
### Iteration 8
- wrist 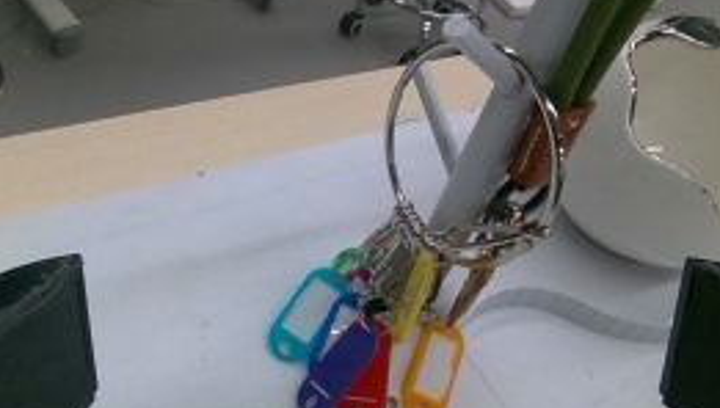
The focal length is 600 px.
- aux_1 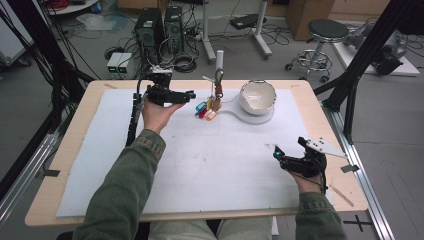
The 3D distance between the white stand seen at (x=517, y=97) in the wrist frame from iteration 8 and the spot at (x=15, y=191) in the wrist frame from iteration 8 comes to 10.3 inches.

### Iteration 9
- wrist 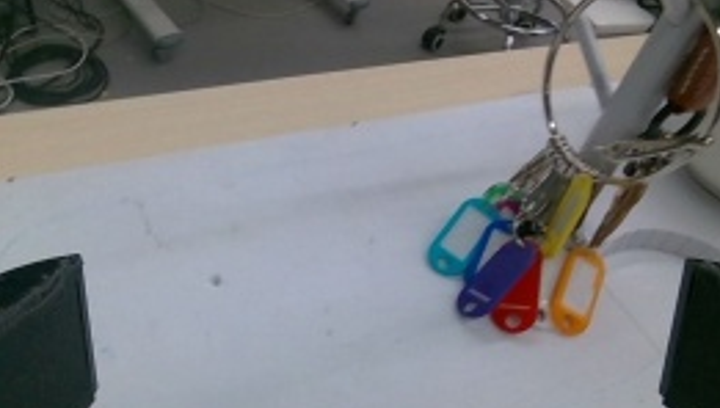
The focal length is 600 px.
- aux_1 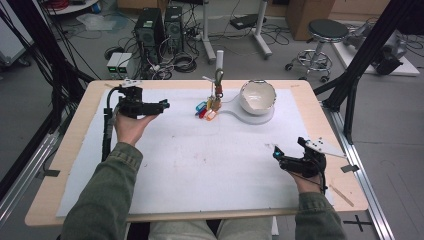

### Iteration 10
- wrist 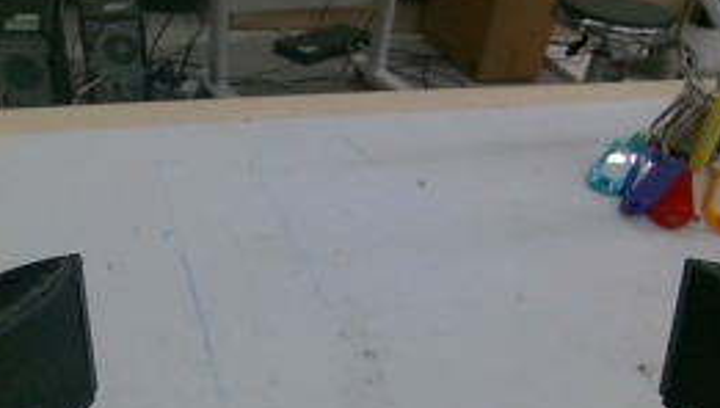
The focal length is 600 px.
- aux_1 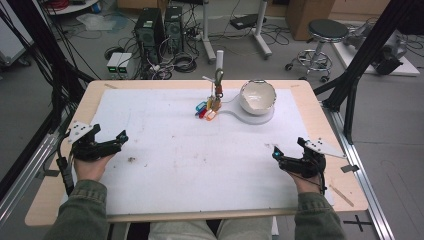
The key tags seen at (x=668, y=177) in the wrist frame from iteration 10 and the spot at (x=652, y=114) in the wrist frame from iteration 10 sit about 6.3 inches from each other.
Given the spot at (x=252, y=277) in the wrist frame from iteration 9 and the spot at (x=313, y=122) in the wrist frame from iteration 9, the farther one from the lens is the spot at (x=313, y=122) in the wrist frame from iteration 9.
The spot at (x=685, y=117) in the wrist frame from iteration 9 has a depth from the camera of 10.4 inches.
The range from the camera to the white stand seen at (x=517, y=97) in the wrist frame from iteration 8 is 8.2 inches.
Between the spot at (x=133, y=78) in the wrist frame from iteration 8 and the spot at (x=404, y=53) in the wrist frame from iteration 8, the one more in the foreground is the spot at (x=133, y=78) in the wrist frame from iteration 8.
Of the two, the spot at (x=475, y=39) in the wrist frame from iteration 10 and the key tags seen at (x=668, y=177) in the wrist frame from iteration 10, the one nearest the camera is the key tags seen at (x=668, y=177) in the wrist frame from iteration 10.
